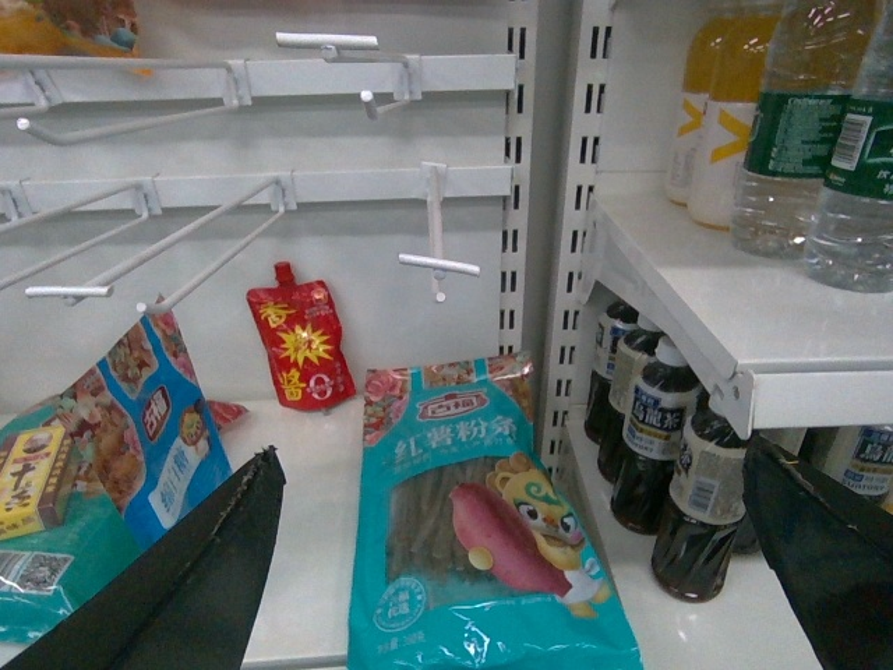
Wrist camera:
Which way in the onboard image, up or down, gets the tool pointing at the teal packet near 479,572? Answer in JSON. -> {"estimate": "down"}
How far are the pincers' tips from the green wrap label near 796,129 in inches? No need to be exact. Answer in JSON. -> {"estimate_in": 15}
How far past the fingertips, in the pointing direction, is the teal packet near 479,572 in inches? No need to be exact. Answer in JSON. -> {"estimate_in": 8}
